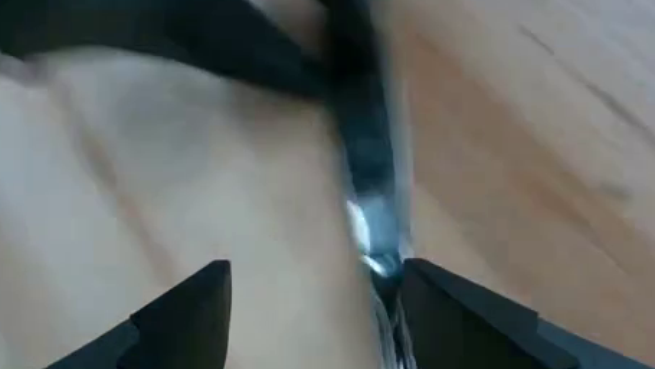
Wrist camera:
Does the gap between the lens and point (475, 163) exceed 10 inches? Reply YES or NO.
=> NO
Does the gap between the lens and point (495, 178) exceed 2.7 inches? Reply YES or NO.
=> YES
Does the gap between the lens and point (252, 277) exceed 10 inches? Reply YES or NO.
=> NO
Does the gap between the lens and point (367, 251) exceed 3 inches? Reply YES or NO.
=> YES
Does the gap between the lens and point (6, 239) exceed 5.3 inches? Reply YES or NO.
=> YES
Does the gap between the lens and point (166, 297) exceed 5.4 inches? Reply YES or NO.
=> NO
